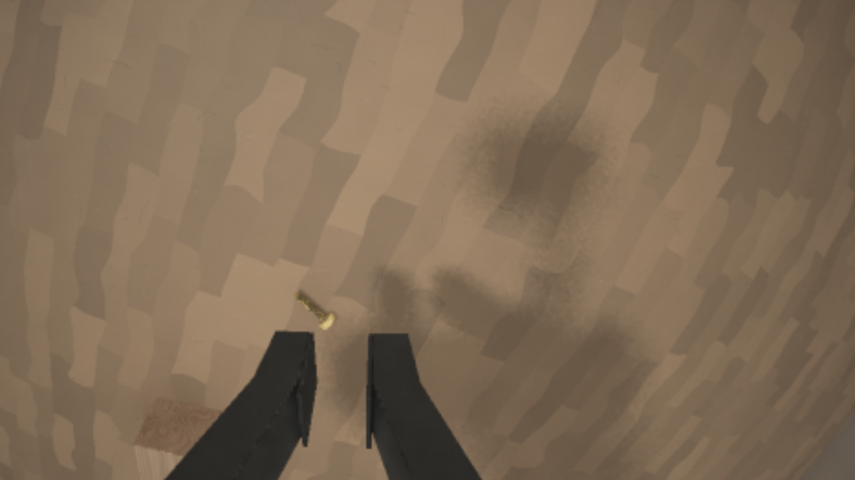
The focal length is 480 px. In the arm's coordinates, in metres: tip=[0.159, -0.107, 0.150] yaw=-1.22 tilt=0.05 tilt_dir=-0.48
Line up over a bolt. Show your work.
Bolt: pixel (317, 312)
Going straight down, the gripper lands at: (350, 225)
Gap right in the image ≈ -0.018 m
Gap up in the image ≈ -0.047 m
Image right, in the arm's axes = (cos(yaw), sin(yaw)) = (cos(-1.22), sin(-1.22)) = (0.344, -0.939)
Image up, in the arm's axes = (-sin(yaw), cos(yaw)) = (0.939, 0.344)
Move = gap right × image right + gap up × image up = -0.018 × (0.344, -0.939) + (-0.047) × (0.939, 0.344) = (-0.050, 0.001) m
Target = tip + move = (0.159, -0.107) + (-0.050, 0.001) = (0.109, -0.106) m
Distance to move = √((-0.050)² + 0.001²) = 0.050 m
Lined up to begin with (within 0.02 m)? 0.050 ≥ 0.02, so no
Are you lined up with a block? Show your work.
Block: pixel (169, 438)
Going straight down, the gripper lands at: (350, 225)
Gap right in the image ≈ -0.110 m
Gap up in the image ≈ -0.120 m
Image right, in the arm's axes = (cos(yaw), sin(yaw)) = (cos(-1.22), sin(-1.22)) = (0.344, -0.939)
Image up, in the arm's axes = (-sin(yaw), cos(yaw)) = (0.939, 0.344)
Move = gap right × image right + gap up × image up = -0.110 × (0.344, -0.939) + (-0.120) × (0.939, 0.344) = (-0.151, 0.062) m
Target = tip + move = (0.159, -0.107) + (-0.151, 0.062) = (0.008, -0.045) m
Distance to move = √((-0.151)² + 0.062²) = 0.163 m
Lined up (within 0.02 m)? 0.163 ≥ 0.02, so no
